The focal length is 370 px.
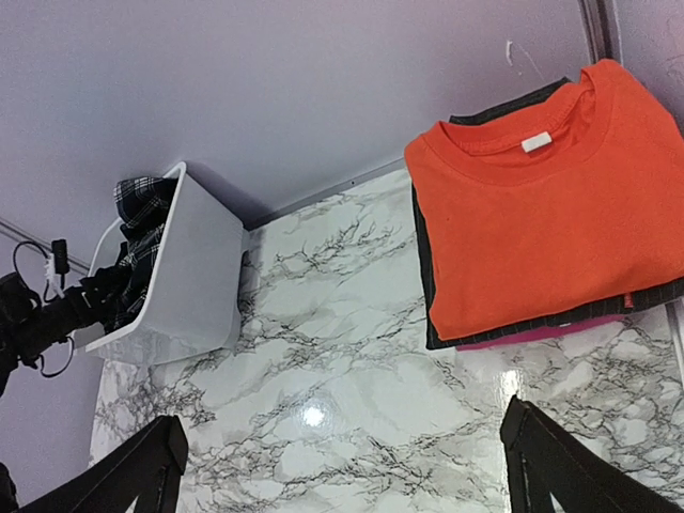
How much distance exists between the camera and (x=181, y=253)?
18.06 inches

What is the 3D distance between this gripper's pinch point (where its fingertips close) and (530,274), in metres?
0.19

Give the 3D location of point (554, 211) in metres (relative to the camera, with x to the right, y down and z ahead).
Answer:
(0.162, -0.032, 0.237)

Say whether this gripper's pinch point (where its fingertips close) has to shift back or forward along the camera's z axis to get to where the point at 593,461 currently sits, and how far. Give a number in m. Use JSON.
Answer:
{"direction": "back", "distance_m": 0.036}

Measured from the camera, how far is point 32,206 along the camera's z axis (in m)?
0.65

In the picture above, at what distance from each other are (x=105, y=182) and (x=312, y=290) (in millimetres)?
439

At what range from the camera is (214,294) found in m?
0.50

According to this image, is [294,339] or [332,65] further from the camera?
[294,339]

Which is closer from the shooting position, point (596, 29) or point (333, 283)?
point (596, 29)

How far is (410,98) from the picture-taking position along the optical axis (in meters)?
0.41

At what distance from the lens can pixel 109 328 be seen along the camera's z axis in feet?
1.84

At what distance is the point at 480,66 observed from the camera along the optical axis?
36.1 centimetres

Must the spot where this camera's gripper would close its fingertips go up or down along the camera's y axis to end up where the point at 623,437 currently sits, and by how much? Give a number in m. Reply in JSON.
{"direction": "down", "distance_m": 0.094}

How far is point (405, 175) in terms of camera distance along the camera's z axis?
471mm

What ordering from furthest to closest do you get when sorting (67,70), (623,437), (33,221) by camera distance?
(33,221) → (67,70) → (623,437)

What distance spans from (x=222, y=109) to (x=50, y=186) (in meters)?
0.46

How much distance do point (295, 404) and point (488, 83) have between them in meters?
0.45

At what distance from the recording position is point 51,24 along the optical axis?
11.82 inches

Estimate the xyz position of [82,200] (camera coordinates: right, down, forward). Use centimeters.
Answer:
(-51.1, -11.0, 62.9)

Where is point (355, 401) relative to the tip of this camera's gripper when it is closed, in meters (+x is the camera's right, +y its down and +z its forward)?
(0.023, 0.104, 0.277)

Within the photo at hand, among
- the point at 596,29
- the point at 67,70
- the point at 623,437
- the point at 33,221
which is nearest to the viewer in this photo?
the point at 623,437

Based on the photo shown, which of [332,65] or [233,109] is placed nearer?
[332,65]

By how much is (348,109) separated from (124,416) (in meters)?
0.74

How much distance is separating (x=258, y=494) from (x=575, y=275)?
41.7 centimetres

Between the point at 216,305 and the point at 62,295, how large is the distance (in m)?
0.26

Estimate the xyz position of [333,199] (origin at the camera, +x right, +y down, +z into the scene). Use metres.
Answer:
(0.001, -0.080, 0.537)

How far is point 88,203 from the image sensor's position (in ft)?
2.08
